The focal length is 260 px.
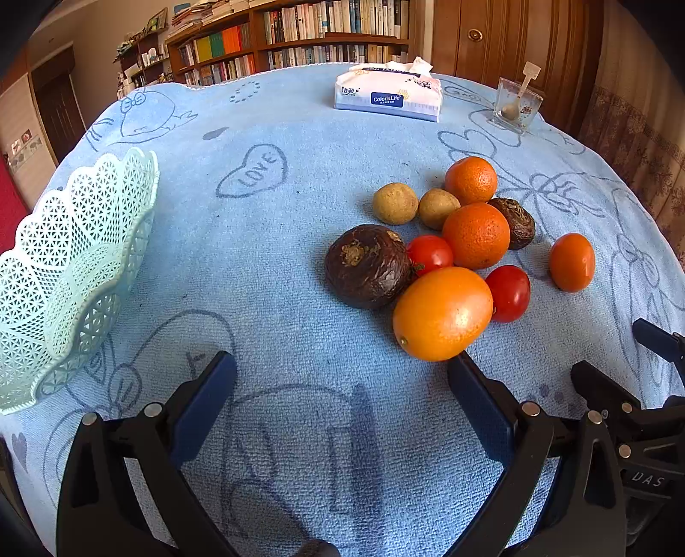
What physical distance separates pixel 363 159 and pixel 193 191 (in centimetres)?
14.6

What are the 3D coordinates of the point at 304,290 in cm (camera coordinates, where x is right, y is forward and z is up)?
(-1.8, 13.3, -0.5)

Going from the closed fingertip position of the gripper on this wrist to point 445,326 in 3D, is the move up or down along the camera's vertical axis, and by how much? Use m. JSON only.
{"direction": "up", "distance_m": 0.018}

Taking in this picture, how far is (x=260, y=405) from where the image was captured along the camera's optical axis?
0.099m

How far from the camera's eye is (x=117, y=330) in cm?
11.5

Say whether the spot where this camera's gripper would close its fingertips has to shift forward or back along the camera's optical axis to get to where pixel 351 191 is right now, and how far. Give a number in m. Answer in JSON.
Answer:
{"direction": "forward", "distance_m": 0.049}

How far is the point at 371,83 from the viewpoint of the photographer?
0.798ft

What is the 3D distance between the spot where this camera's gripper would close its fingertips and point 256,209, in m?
0.109

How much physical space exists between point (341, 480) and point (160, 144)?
39.6 centimetres

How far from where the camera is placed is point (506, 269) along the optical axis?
0.366 feet

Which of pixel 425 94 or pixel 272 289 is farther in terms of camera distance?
pixel 425 94

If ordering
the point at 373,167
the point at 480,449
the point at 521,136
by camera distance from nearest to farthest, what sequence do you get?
the point at 480,449, the point at 373,167, the point at 521,136

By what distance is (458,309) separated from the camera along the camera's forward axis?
0.091 metres

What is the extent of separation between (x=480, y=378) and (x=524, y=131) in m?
0.399

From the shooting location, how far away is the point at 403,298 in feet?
0.335

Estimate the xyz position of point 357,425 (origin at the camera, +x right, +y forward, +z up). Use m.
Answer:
(0.007, 0.093, -0.057)

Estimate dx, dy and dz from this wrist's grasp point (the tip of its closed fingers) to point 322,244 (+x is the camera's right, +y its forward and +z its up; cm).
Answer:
(-1.0, 2.0, 5.6)

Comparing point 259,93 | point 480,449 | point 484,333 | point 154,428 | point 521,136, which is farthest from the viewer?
point 259,93

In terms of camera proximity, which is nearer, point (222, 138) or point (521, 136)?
point (222, 138)

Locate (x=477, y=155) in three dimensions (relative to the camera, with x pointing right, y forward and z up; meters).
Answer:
(0.137, 0.216, 0.124)

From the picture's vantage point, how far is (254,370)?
108 mm

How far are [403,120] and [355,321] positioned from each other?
0.251 metres

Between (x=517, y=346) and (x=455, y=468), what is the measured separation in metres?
0.069

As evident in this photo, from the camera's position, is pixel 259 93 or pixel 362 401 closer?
pixel 362 401

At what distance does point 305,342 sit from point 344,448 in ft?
0.165

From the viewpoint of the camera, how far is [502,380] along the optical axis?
0.334ft

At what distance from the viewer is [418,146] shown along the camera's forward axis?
0.221 metres
